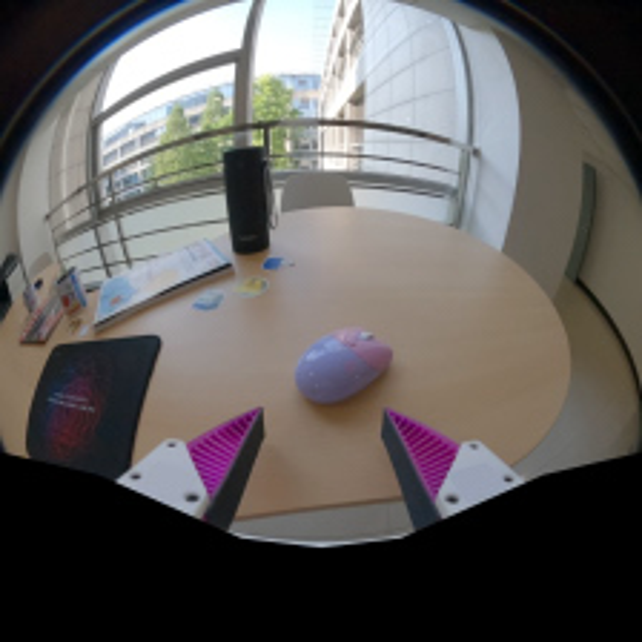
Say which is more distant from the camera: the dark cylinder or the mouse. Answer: dark cylinder
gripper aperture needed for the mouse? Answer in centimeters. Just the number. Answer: 5.7
